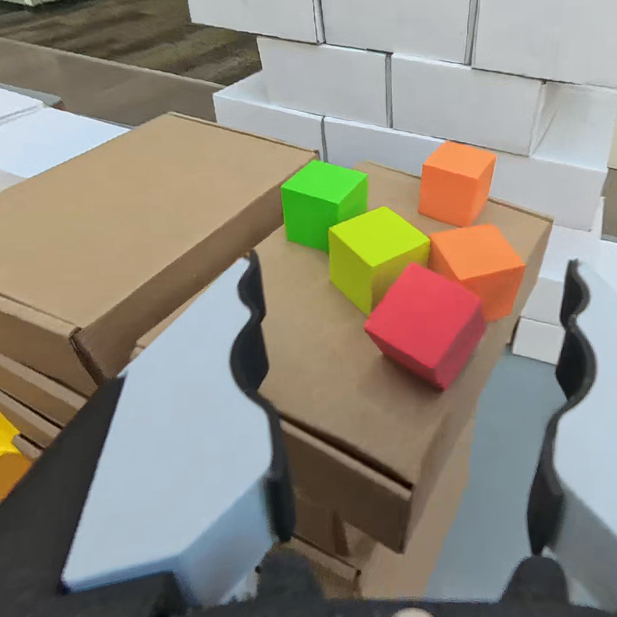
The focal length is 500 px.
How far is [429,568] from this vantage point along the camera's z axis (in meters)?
0.330

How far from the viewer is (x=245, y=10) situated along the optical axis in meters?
0.363

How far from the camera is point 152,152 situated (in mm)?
278

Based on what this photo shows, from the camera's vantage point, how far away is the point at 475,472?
390 mm

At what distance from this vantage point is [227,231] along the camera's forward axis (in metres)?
0.229

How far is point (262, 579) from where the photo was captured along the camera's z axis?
0.062m

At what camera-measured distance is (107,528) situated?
0.236 feet

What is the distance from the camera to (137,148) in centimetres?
28.2
